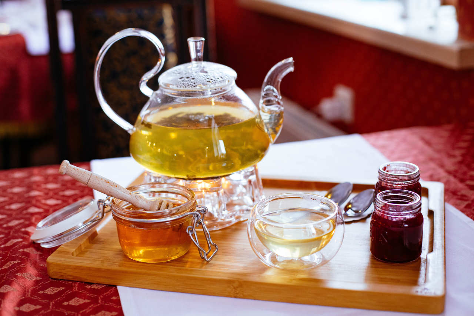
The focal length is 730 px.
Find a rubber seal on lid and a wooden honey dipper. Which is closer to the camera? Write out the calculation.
Rubber seal on lid: pixel (67, 223), depth ~ 72.9 cm
Wooden honey dipper: pixel (111, 188), depth ~ 66.2 cm
Depths: 66.2 < 72.9
Closer to the camera: wooden honey dipper
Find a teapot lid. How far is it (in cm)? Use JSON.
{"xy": [197, 72], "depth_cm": 74.8}
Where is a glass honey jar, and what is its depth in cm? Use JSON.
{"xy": [160, 225], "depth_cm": 65.2}
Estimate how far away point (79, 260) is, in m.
0.68
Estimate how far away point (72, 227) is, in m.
0.72
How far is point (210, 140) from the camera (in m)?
0.72
